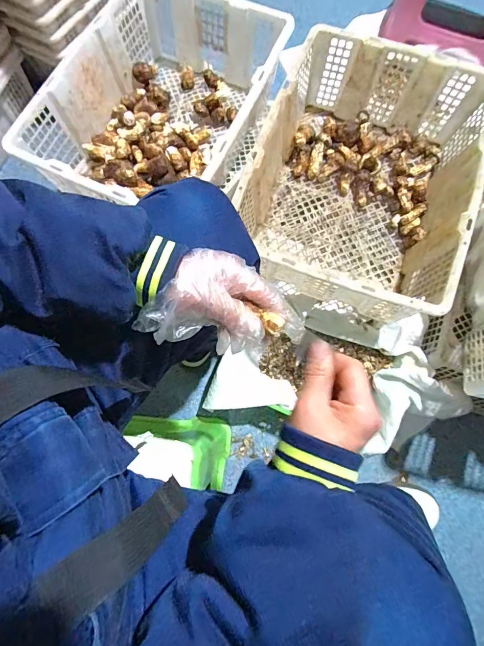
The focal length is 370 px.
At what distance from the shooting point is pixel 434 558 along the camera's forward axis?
33.8 centimetres

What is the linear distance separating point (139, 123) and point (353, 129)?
0.422m

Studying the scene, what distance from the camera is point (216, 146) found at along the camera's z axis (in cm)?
58.9

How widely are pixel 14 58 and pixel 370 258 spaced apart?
0.971m

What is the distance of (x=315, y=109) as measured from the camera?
31.03 inches

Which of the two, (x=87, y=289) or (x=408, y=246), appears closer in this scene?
(x=87, y=289)

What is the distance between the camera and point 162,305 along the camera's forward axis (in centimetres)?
32.1

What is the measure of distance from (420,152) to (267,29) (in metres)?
0.382

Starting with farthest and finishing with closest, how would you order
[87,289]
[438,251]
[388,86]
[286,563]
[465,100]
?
[388,86] > [465,100] > [438,251] > [87,289] > [286,563]

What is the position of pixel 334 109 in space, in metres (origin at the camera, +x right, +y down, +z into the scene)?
(0.197, -0.452, 0.763)

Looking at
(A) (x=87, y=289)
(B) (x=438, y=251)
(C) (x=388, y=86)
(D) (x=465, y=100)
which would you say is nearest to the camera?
(A) (x=87, y=289)

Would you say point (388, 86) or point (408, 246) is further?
point (388, 86)

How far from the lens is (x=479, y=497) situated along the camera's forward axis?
2.429ft

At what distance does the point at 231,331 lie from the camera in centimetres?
34.5

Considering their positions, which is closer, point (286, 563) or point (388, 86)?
point (286, 563)

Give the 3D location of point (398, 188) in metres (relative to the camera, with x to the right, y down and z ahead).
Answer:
(0.292, -0.251, 0.684)

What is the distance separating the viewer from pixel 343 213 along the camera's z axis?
0.714 metres

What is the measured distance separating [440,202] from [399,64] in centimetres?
57.8

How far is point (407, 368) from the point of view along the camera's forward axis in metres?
0.696

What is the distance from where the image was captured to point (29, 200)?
30.1cm

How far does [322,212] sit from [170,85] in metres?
0.468

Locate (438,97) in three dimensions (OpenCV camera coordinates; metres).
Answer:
(0.365, -0.419, 0.673)

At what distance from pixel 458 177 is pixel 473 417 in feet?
1.557
